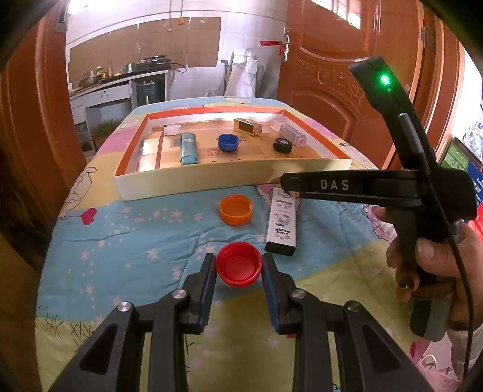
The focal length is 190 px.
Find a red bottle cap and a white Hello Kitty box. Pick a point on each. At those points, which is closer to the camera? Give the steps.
Red bottle cap: at (239, 268), depth ≈ 11.5 cm
White Hello Kitty box: at (282, 223), depth ≈ 15.9 cm
Compare the depths: 11.5 < 15.9
Closer: red bottle cap
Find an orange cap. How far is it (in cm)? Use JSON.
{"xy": [236, 210], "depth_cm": 17.3}
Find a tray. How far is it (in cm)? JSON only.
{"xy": [193, 184], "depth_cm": 18.6}
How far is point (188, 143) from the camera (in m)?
0.236
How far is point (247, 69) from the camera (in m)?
1.140
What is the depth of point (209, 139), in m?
0.271
